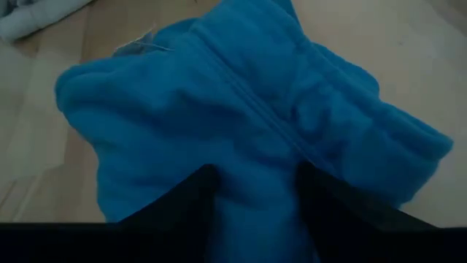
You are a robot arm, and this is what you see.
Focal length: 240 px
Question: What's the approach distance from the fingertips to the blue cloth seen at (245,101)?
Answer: 0.9 centimetres.

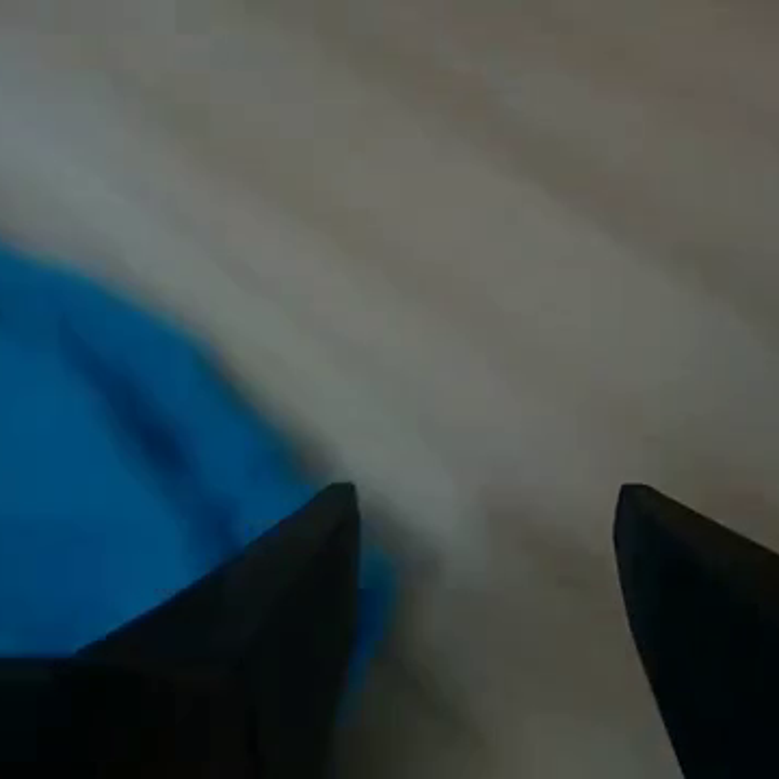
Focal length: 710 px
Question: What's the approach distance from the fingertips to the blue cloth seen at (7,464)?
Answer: 7.1 centimetres.

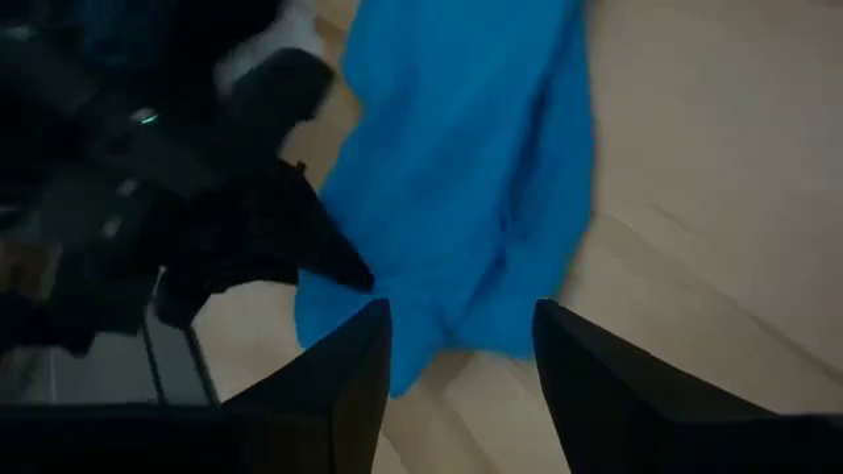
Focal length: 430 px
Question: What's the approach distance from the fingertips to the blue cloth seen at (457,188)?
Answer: 14.2 centimetres.

